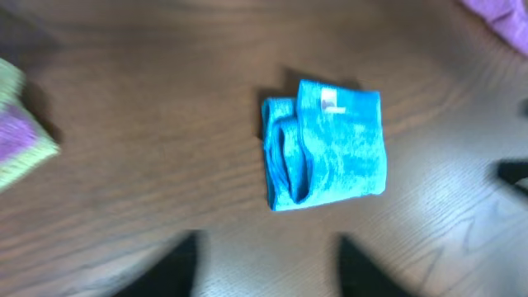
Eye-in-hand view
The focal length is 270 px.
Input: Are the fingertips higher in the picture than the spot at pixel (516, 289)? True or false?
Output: true
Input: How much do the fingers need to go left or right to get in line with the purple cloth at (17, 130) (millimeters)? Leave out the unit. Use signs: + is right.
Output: -172
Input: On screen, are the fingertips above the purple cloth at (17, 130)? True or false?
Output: false
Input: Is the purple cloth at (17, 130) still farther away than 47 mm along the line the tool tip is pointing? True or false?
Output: true
